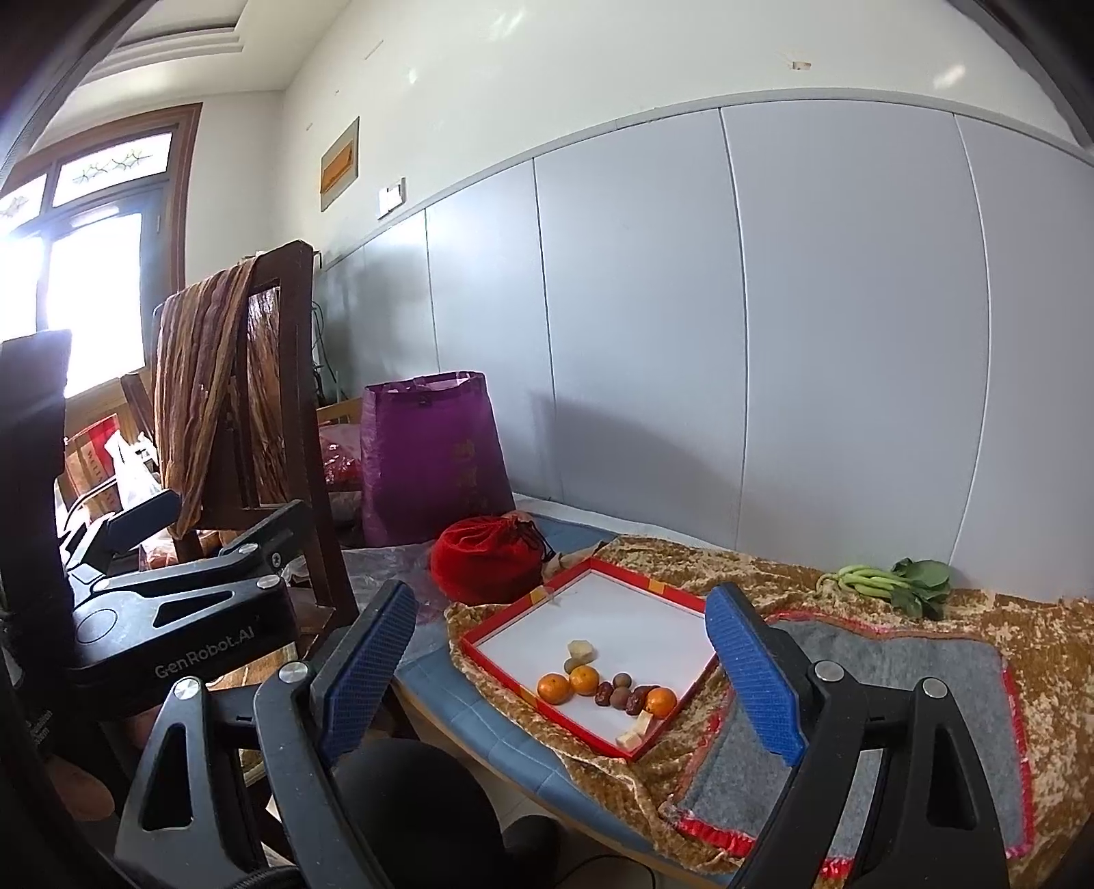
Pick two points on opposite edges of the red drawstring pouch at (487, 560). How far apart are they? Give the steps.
True span ≈ 19.8 cm
Opposite edges: (430, 568), (552, 552)
Span in the image = sqrt((552 - 430)^2 + (568 - 552)^2) = 123 px
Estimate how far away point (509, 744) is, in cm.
37.4
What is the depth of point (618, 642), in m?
0.51
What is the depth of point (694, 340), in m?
0.63
